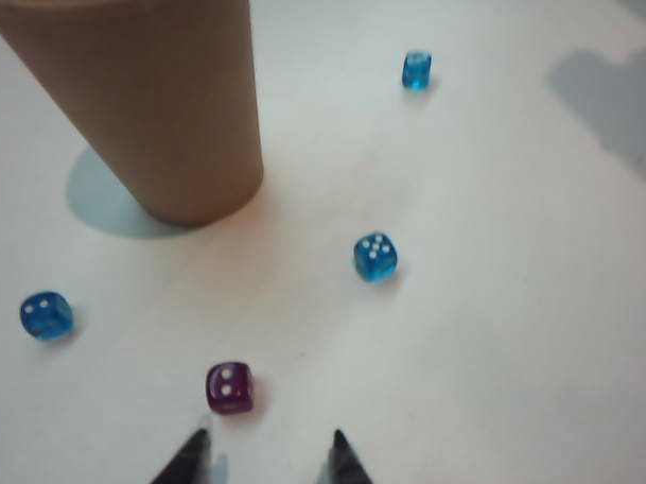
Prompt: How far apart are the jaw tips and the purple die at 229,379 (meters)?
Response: 0.045

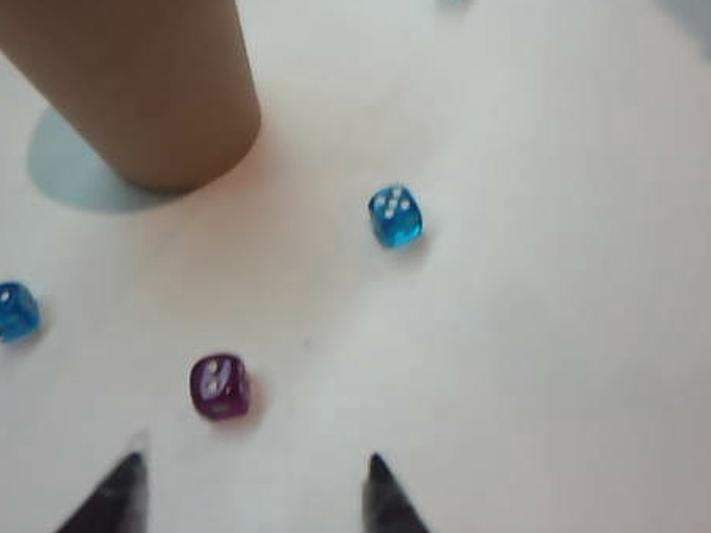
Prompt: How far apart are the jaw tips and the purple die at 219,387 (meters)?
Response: 0.077

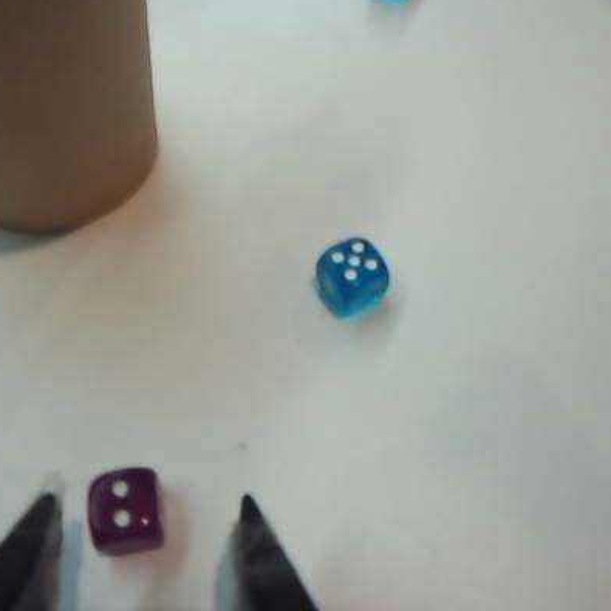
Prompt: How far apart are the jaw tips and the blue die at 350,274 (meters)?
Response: 0.066

